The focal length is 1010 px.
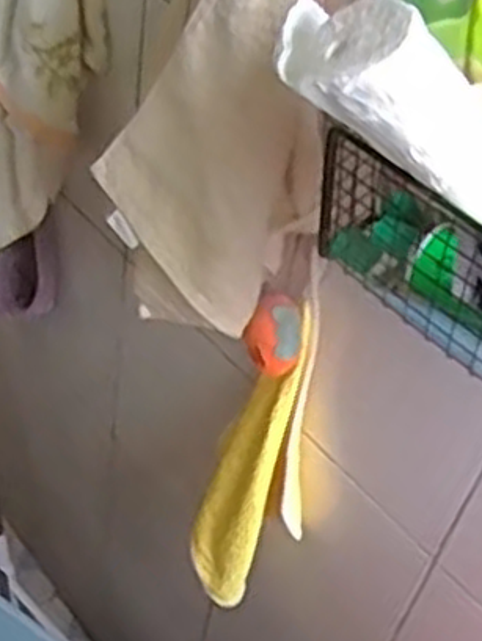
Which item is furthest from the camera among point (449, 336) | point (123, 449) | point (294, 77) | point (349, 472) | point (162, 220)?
point (123, 449)

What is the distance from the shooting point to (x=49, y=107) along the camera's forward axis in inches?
34.41

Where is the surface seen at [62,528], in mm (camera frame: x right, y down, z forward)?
(-285, 330, 1605)

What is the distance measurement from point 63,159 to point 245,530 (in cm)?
38.6

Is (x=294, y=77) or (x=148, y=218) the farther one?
(x=148, y=218)

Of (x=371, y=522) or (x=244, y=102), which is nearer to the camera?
(x=244, y=102)

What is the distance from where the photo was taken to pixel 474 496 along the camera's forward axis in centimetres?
74.5

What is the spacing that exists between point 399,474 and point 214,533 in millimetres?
229

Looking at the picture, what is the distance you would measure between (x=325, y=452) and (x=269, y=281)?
0.167 metres

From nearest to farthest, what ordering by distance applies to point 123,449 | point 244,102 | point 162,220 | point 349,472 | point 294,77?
1. point 294,77
2. point 244,102
3. point 162,220
4. point 349,472
5. point 123,449

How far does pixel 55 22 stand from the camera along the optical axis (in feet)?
2.699

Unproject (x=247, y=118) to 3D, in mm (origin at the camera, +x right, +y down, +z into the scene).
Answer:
(4, -135, 666)

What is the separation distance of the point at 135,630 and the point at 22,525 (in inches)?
9.51

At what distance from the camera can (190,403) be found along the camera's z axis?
144.8cm

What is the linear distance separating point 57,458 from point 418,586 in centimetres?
82.3

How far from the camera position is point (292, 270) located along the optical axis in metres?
0.791

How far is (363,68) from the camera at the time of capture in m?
0.345

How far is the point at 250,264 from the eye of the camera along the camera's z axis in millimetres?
712

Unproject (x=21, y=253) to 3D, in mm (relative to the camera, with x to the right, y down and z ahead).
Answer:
(-245, -75, 1106)

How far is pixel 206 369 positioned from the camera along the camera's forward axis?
1430mm

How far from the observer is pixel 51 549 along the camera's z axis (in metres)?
1.618

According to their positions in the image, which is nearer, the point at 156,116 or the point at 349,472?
the point at 156,116

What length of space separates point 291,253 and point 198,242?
8.7cm
